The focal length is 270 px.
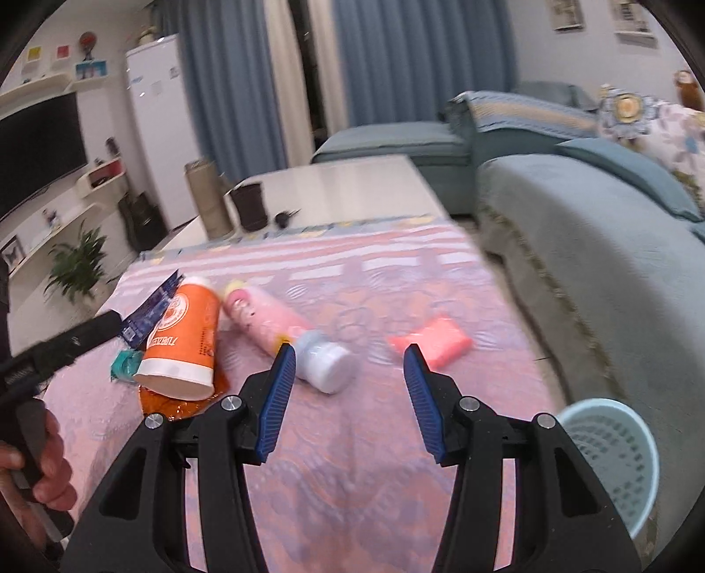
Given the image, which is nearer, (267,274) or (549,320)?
(267,274)

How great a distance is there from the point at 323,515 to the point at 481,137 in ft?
3.749

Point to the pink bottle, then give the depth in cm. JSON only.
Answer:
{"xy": [282, 329], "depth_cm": 22.6}

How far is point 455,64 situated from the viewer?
1.495 metres

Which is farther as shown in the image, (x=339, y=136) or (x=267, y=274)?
(x=339, y=136)

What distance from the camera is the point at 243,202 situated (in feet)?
1.678

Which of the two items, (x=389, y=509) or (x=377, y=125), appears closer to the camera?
(x=389, y=509)

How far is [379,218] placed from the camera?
489 mm

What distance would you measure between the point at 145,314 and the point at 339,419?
282mm

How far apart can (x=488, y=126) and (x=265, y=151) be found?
72.34 inches

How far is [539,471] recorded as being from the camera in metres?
0.046

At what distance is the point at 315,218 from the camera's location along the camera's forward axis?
0.543m

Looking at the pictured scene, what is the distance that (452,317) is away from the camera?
0.262m

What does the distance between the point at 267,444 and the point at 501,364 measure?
0.685 feet

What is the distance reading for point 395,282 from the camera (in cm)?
32.0

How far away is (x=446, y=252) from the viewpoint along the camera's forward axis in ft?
1.155

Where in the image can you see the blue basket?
[617,463]

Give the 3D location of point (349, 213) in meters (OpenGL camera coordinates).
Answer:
(-0.006, 0.147, -0.535)

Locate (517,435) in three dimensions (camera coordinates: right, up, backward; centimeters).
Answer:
(5.2, -4.7, -6.4)
